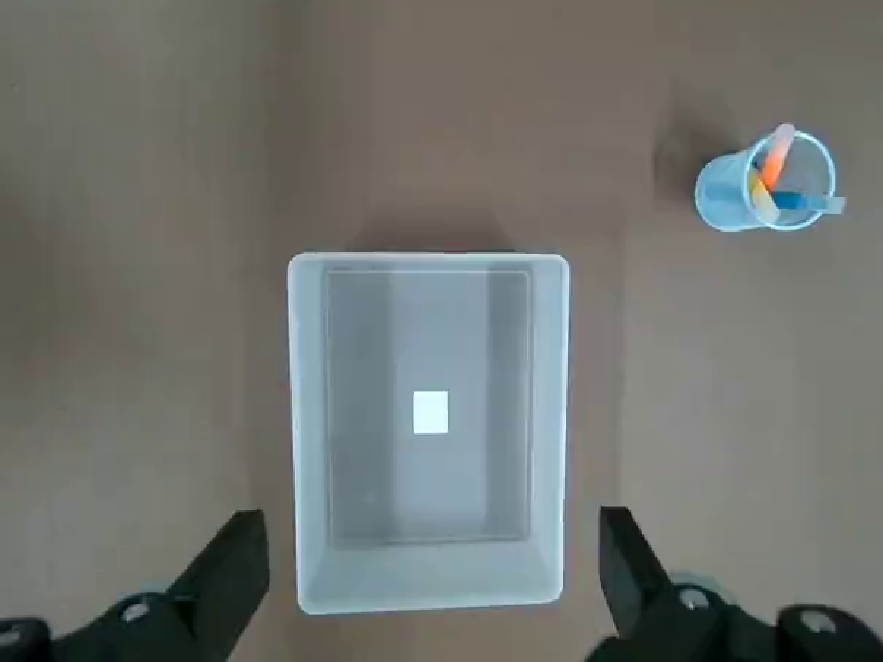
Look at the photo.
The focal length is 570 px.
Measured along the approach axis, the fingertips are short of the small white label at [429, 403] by 43.1 centimetres.
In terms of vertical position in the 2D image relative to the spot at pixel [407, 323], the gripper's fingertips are further down.
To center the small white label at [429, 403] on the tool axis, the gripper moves 3.4 centimetres to the left and 8.9 centimetres down.
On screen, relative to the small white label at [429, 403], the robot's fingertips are lower.
